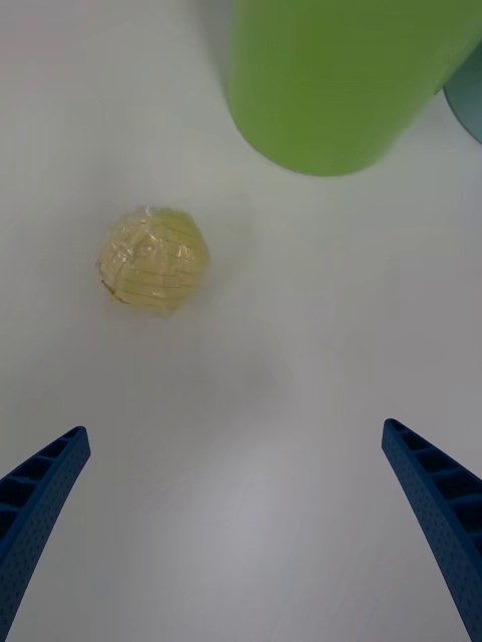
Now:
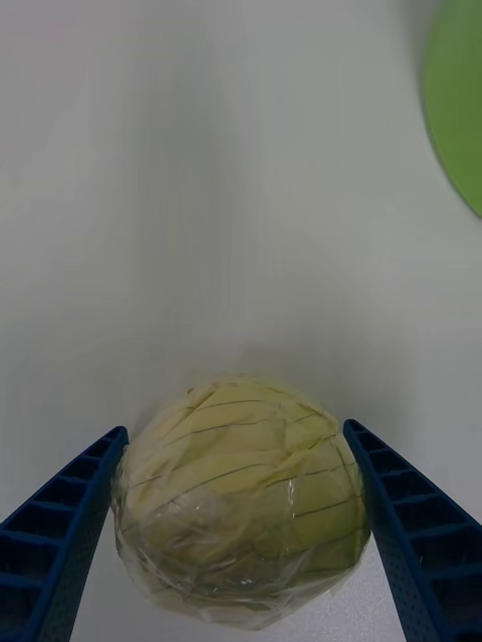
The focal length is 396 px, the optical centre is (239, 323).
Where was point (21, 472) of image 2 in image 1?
[47, 292]
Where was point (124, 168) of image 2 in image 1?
[91, 142]
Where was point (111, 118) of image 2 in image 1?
[82, 119]
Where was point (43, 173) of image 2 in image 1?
[46, 147]
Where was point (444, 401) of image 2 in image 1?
[268, 241]
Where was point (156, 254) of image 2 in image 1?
[112, 183]
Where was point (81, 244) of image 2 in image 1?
[71, 180]
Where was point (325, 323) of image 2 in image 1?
[205, 209]
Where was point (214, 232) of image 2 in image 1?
[143, 171]
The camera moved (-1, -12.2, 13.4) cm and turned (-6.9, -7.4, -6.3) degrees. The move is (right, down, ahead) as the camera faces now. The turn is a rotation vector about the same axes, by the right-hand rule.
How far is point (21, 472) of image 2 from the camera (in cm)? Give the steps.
In image 1: (47, 292)
Lens distortion: small
Without the rotation = (47, 292) rotated by (6.9, 7.4, 6.3) degrees = (111, 229)
Disparity in y = 229 - 472 = -243 px
Pixels from centre = 229 - 323 = -94 px
Depth = (focal length * move down - pixels from centre * move ahead) / disparity = (396 * (-12.2) - (-94) * 13.4) / (-243) = (-4831.2 - (-1259.6)) / (-243) = -3571.6 / (-243) = 14.7 cm
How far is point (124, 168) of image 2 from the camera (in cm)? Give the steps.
In image 1: (91, 142)
Lens distortion: small
Without the rotation = (91, 142) rotated by (6.9, 7.4, 6.3) degrees = (163, 76)
Disparity in y = 76 - 168 = -92 px
Pixels from centre = 76 - 323 = -247 px
Depth = (focal length * move down - pixels from centre * move ahead) / disparity = (396 * (-12.2) - (-247) * 13.4) / (-92) = (-4831.2 - (-3309.8)) / (-92) = -1521.4 / (-92) = 16.5 cm
